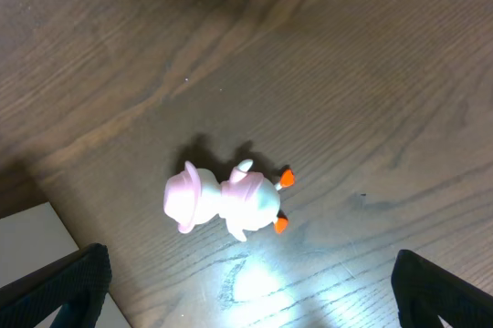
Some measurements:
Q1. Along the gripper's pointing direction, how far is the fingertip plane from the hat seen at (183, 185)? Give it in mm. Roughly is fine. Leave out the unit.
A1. 154

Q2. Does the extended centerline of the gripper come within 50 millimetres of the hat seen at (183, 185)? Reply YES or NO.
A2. NO

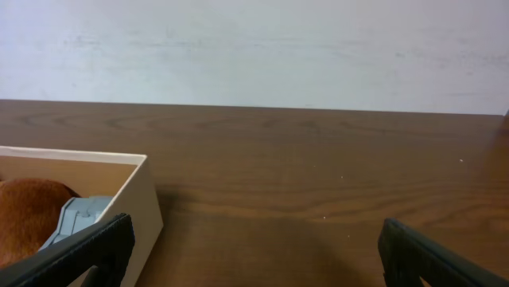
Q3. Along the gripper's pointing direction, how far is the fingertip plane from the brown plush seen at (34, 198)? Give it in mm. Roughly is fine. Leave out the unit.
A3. 119

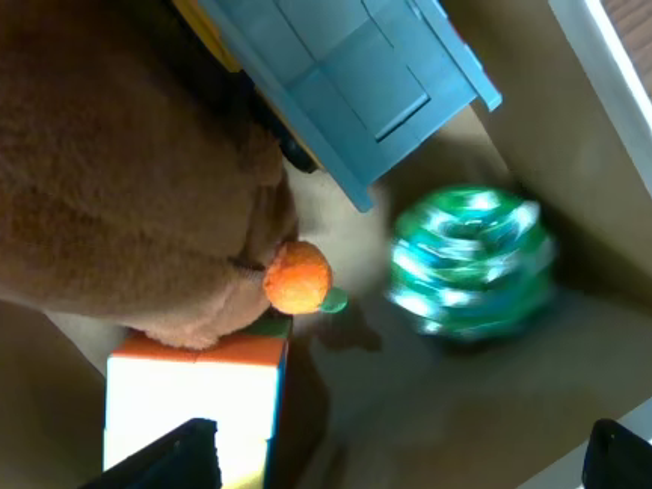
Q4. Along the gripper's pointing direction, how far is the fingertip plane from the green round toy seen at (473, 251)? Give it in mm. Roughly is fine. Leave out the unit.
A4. 93

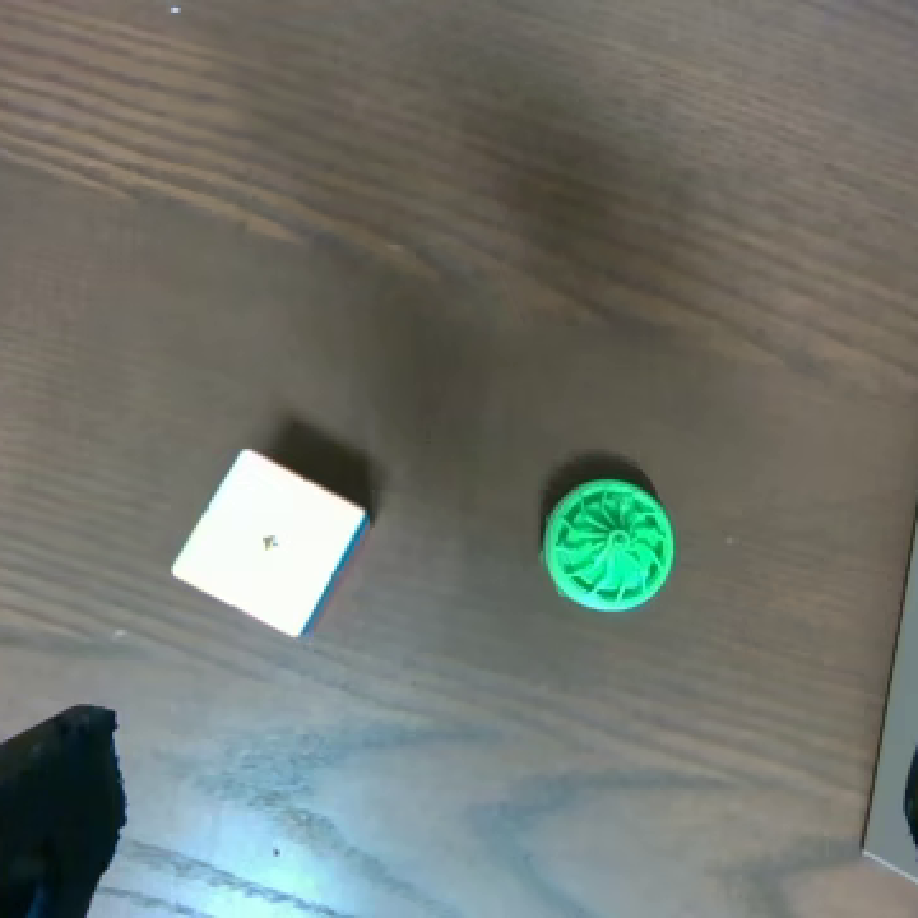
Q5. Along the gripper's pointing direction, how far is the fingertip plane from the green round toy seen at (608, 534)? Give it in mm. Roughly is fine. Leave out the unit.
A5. 210

